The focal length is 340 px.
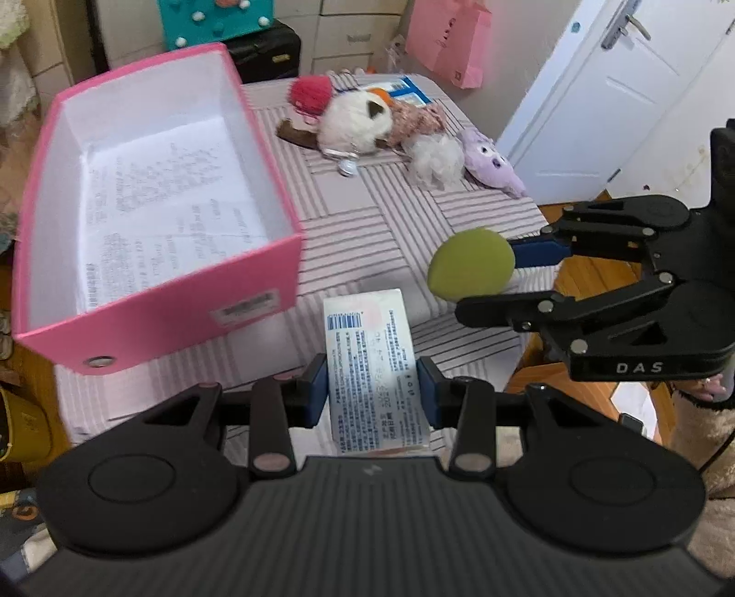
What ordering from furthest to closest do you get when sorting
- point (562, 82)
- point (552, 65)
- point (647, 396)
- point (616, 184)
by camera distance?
point (616, 184) > point (562, 82) > point (552, 65) > point (647, 396)

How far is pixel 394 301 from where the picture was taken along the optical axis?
0.165 meters

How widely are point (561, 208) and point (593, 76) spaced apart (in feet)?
2.753

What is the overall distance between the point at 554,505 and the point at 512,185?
430 millimetres

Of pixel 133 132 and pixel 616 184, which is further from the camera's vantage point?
pixel 616 184

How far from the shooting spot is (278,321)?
0.284 metres

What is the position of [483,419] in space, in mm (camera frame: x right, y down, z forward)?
(29, 34, 79)

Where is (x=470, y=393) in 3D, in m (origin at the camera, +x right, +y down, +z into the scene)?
(0.029, 0.032, 0.094)

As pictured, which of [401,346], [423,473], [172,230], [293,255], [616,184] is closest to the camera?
[423,473]

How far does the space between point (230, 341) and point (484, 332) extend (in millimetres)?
237

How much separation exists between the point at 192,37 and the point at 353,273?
2.691ft

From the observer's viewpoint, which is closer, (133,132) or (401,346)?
(401,346)

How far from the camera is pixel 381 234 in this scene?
0.350 metres

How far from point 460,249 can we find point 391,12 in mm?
1310

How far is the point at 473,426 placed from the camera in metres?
0.076

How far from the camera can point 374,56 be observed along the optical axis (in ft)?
3.828

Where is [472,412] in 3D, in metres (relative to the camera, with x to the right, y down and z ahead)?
(0.027, 0.034, 0.083)

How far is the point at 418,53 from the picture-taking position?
960mm

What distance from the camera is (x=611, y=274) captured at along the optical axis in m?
1.353

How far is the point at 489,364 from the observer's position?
31.2 cm

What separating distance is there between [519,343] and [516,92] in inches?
31.52

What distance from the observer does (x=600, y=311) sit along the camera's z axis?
0.124 metres
